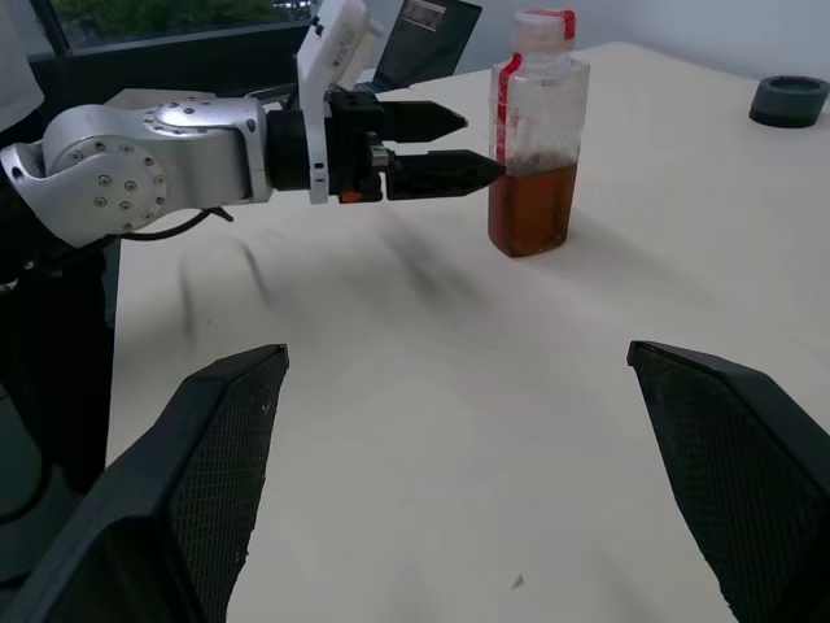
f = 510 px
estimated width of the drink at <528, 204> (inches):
2.3
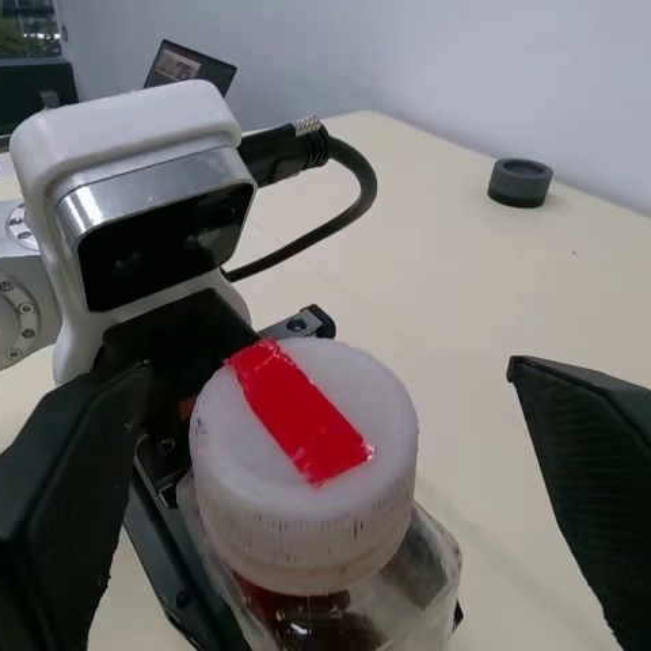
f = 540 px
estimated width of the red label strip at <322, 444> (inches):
0.5
